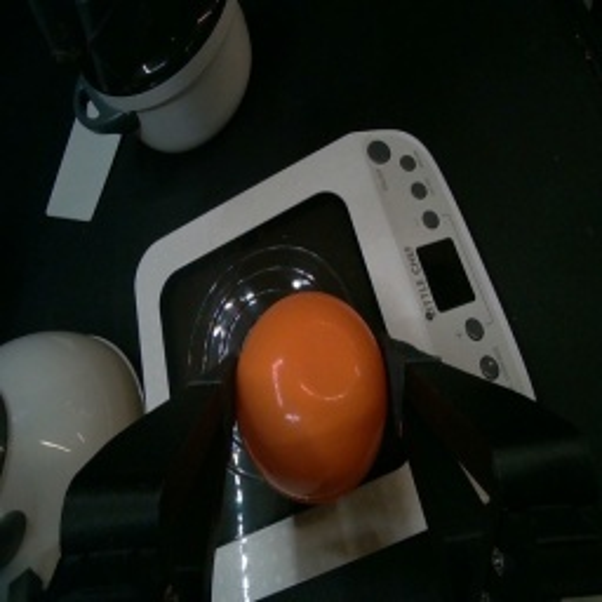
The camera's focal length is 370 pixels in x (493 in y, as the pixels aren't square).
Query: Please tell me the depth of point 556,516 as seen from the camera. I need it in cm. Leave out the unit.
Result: 7.1
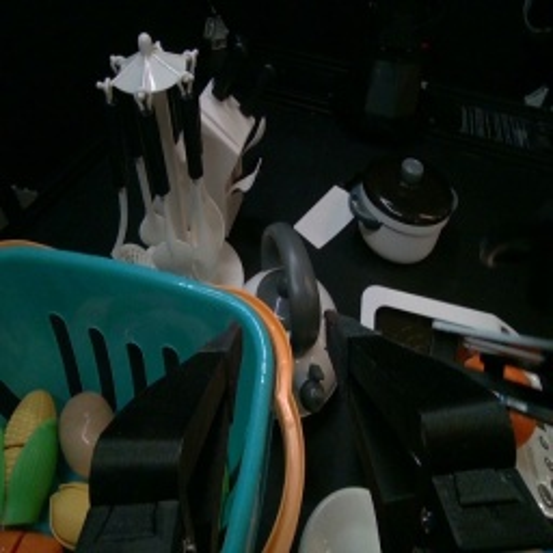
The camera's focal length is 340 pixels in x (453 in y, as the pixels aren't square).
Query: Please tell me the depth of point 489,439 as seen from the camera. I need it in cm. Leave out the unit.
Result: 7.2
